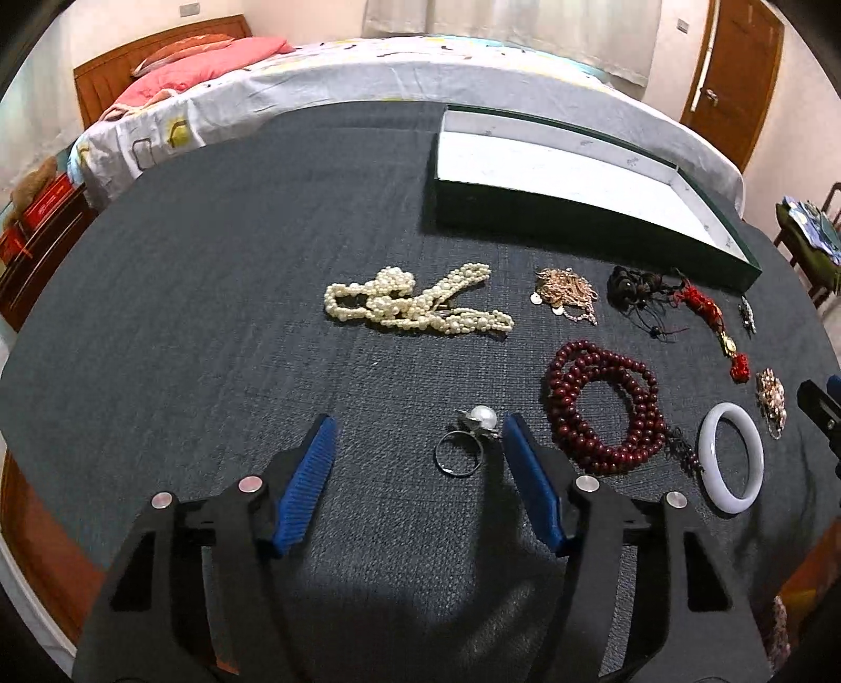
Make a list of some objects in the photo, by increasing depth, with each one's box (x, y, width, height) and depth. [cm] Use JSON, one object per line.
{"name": "silver pearl ring", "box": [433, 405, 67, 73], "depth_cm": 12.5}
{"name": "dark red bead necklace", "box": [547, 340, 120, 134], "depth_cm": 14.2}
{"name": "white pearl necklace", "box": [324, 263, 190, 71], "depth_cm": 15.6}
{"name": "gold chain bracelet", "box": [531, 268, 67, 58], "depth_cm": 17.5}

